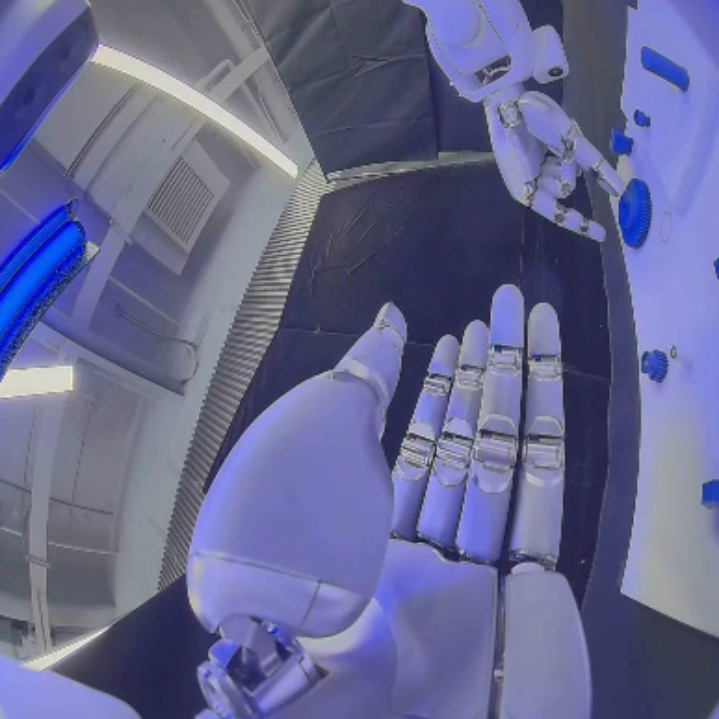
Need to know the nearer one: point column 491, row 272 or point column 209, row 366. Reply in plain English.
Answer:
Point column 491, row 272.
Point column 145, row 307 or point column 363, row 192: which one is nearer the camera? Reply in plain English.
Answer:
That's point column 363, row 192.
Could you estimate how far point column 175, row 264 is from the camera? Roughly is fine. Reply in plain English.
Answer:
I'd say 5 ft.
